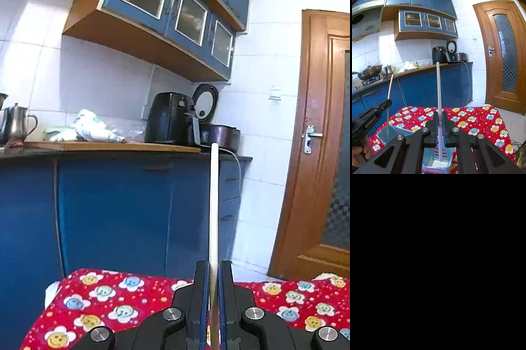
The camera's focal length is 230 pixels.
- Could you estimate how far the spot at (347, 210) is from the camera (mm)? Return JSON.
- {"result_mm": 1102}
- Find the real distance, not the image one, between the pale wooden chopstick at (214, 213) and the table run blue kitchen cabinets at (107, 213). Measure in mm. Return JSON.
- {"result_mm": 583}
- In this picture, how far from the camera is the pale wooden chopstick at (214, 213) (mm)? Return JSON.
- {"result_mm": 135}
- Taking 400 mm as the threshold, is the table run blue kitchen cabinets at (107, 213) beyond it from the camera? Return JSON.
- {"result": true}
- So how far away from us is the spot at (250, 126) in this picture (mm)? Return JSON.
- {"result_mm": 1484}
